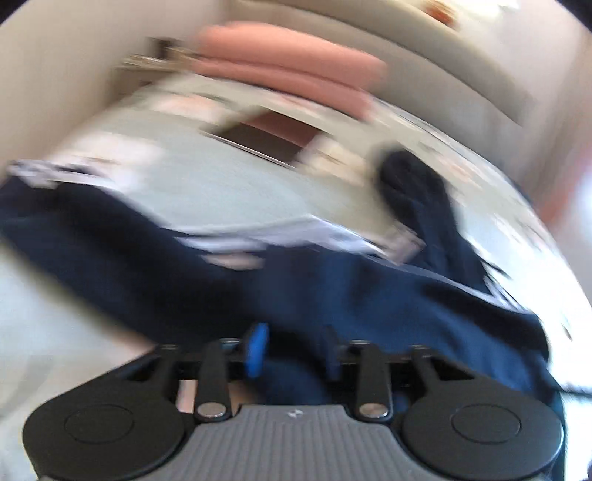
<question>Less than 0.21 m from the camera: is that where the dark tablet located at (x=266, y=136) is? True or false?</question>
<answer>false</answer>
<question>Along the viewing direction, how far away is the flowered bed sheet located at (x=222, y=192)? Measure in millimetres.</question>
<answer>About 353 mm.</answer>
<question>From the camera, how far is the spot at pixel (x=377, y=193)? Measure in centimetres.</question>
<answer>Around 49.3 cm.</answer>
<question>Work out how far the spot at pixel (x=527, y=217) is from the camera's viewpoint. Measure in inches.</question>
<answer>Its depth is about 37.4 in.</answer>
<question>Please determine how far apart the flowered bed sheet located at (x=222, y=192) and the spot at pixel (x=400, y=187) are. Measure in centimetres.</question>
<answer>~28.2 cm</answer>
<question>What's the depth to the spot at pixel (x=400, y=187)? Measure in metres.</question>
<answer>About 0.427 m.</answer>
